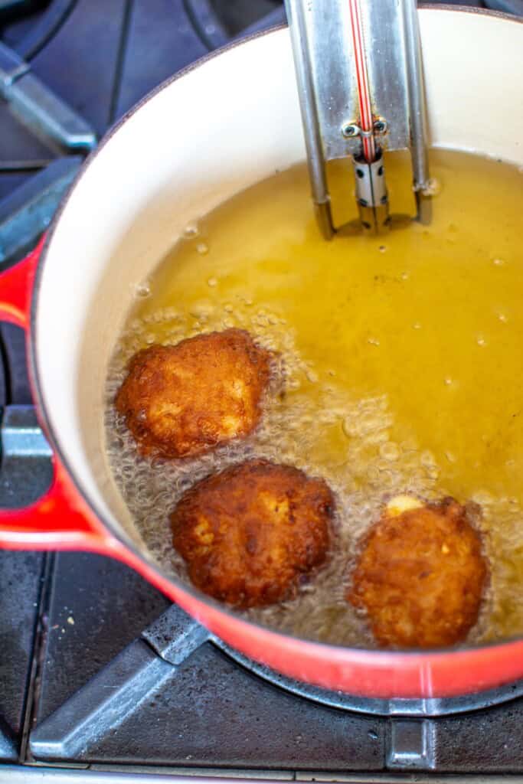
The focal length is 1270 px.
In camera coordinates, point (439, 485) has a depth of 550 mm.
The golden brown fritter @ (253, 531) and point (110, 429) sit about 100 mm from each other.
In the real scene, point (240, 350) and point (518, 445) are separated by 130 mm, point to point.
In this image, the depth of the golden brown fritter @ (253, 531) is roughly 511 mm.
